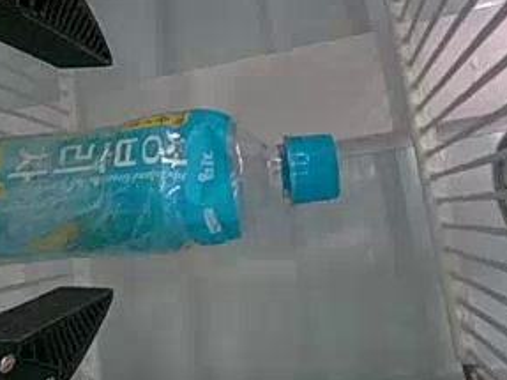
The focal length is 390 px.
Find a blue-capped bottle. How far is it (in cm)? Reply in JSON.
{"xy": [161, 184], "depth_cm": 14.8}
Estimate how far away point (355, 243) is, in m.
0.310
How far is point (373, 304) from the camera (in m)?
0.301
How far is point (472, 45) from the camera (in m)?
0.174
